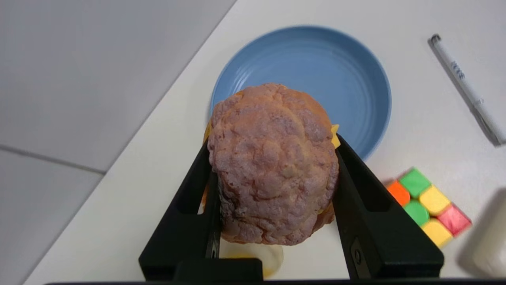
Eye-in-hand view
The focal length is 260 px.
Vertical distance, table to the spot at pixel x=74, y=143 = 7 cm
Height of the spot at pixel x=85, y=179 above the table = 2 cm
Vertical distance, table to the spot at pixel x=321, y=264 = 0 cm
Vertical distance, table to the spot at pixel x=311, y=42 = 2 cm
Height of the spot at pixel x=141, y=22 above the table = 10 cm
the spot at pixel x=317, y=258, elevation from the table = 0 cm
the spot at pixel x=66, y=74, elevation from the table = 12 cm
